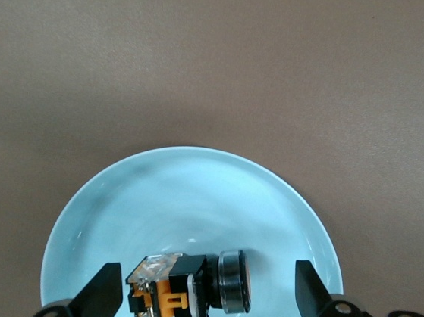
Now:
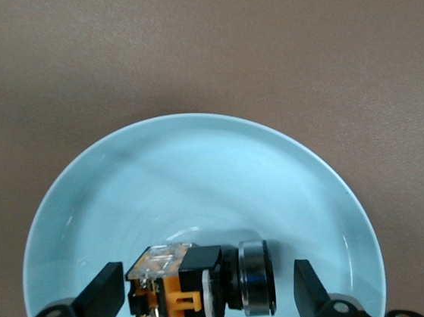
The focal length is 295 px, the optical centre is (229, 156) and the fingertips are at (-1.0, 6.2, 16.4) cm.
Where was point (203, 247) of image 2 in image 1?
[191, 256]
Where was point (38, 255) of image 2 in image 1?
[53, 264]
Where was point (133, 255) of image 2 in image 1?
[133, 262]
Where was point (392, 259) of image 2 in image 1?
[352, 264]
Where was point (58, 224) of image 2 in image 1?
[69, 237]
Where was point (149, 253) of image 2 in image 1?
[146, 262]
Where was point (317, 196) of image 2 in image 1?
[286, 212]
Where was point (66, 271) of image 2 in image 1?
[76, 278]
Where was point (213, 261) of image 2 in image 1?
[197, 267]
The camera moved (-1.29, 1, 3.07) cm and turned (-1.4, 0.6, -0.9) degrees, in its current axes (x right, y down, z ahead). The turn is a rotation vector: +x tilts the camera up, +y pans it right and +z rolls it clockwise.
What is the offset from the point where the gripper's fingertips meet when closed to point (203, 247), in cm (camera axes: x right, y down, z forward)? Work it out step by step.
In image 1: (191, 256)
Lens distortion: small
Without the rotation = (191, 256) rotated by (1.4, -0.6, 0.9) degrees = (187, 248)
Shift in x = 187 − 203 = -16 px
Pixels from centre = 187 − 229 = -42 px
Depth = (focal length × move right − pixels from centre × move ahead) / shift = (295 × (-1.29) − (-42) × 3.07) / (-16) = (-380.55 − (-128.94)) / (-16) = -251.61 / (-16) = 15.7 cm
Right of the camera = (x − centre x) × depth / focal length = (203 − 229) × 15.7 / 295 = -1.4 cm
Down from the camera = (y − centre y) × depth / focal length = (247 − 156) × 15.7 / 295 = 4.8 cm
Offset = (right, down, depth) − fingertips = (-1.4, 4.8, 15.7) − (-1.0, 6.2, 16.4) = (-0.4, -1.4, -0.7) cm
Between the fingers? maybe
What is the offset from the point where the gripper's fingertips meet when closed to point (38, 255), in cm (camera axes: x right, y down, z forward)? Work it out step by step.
In image 1: (53, 264)
Lens distortion: small
Without the rotation = (53, 264) rotated by (1.4, -0.6, 0.9) degrees = (49, 254)
Shift in x = 49 − 38 = 11 px
Pixels from centre = 49 − 229 = -180 px
Depth = (focal length × move right − pixels from centre × move ahead) / shift = (295 × (-1.29) − (-180) × 3.07) / 11 = (-380.55 − (-552.6)) / 11 = 172.05 / 11 = 15.6 cm
Right of the camera = (x − centre x) × depth / focal length = (38 − 229) × 15.6 / 295 = -10.1 cm
Down from the camera = (y − centre y) × depth / focal length = (255 − 156) × 15.6 / 295 = 5.2 cm
Offset = (right, down, depth) − fingertips = (-10.1, 5.2, 15.6) − (-1.0, 6.2, 16.4) = (-9.1, -1.0, -0.8) cm
Between the fingers? no
